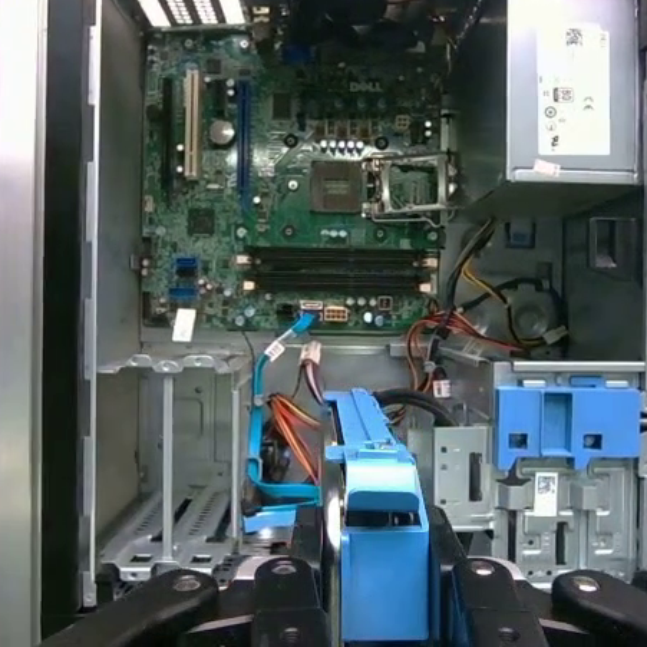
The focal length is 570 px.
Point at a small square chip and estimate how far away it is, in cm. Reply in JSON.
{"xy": [201, 217], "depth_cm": 45.9}
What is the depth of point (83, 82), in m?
0.306
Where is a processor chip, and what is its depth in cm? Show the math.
Position in the image: (334, 180)
Endpoints: (310, 187), (362, 187)
Apparent span = 362 - 310 = 52 px
True span ≈ 4.2 cm
Depth = focal length * true span / apparent span = 570 * 4.2 / 52 = 46.0 cm
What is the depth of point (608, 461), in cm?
32.5
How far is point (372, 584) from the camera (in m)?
0.131
